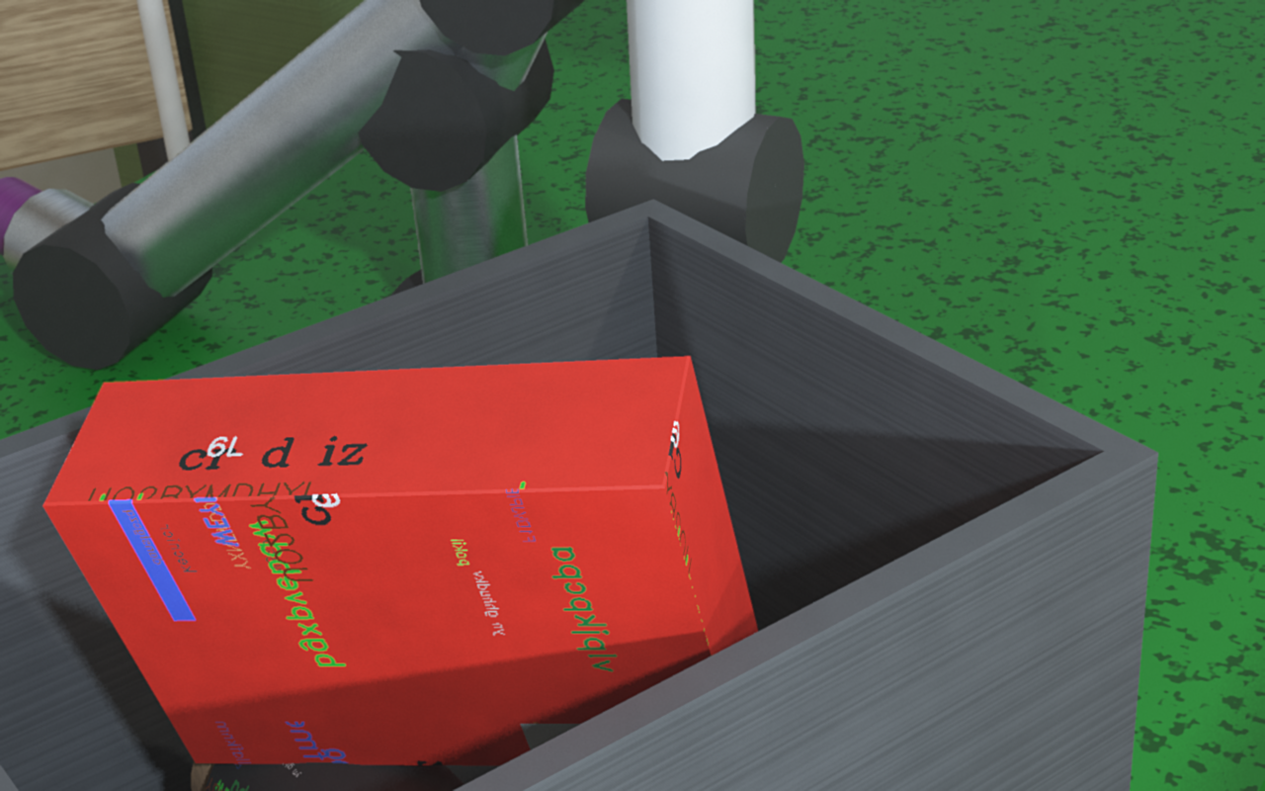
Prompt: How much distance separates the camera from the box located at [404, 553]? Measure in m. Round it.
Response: 0.6 m from the camera.

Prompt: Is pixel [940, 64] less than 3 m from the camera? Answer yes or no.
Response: Yes

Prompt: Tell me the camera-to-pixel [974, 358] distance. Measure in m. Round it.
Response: That's 1.2 m.

